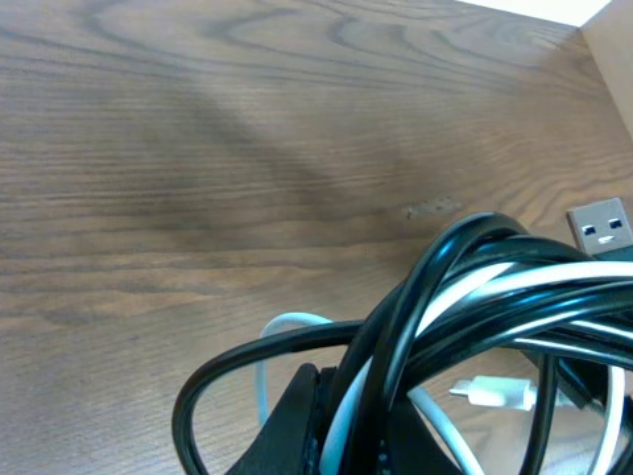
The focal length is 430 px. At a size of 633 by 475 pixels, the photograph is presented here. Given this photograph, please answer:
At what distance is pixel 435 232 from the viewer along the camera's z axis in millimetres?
442

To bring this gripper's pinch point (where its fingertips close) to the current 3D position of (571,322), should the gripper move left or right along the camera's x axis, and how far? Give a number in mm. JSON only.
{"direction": "right", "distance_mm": 44}

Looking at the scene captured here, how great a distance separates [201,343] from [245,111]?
207 millimetres

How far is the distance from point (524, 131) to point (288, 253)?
407 mm

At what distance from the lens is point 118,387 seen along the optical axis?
0.285 meters

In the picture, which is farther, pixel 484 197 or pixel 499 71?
pixel 499 71

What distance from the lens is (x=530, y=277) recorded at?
0.081m

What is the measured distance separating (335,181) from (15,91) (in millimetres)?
255

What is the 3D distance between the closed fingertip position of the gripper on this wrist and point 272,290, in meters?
0.257

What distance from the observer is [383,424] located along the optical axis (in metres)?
0.069

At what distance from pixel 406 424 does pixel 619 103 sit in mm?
872

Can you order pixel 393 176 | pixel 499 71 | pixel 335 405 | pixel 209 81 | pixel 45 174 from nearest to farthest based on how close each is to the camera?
pixel 335 405
pixel 45 174
pixel 209 81
pixel 393 176
pixel 499 71

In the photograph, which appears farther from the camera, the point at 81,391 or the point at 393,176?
the point at 393,176

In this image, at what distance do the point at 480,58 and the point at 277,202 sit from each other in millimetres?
400

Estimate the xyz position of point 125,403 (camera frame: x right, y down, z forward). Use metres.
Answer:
(-0.122, 0.107, 0.283)

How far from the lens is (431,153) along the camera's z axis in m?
0.479

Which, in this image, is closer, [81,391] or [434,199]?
[81,391]

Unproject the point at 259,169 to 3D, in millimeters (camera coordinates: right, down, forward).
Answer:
(-49, -59, 380)

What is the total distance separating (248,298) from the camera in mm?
339

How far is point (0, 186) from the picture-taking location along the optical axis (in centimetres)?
29.6

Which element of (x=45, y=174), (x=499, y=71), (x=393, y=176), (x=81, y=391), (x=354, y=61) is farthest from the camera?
(x=499, y=71)

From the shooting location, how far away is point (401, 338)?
0.074 metres

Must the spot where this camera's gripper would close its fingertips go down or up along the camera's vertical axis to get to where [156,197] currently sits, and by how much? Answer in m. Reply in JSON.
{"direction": "up", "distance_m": 0.064}

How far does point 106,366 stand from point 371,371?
26.3 centimetres

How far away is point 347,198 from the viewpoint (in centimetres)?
40.9

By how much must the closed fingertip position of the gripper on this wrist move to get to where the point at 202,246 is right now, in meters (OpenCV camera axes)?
(-0.093, -0.027, 0.243)

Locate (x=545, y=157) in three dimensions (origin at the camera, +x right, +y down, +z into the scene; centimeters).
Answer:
(31.8, -11.1, 57.1)
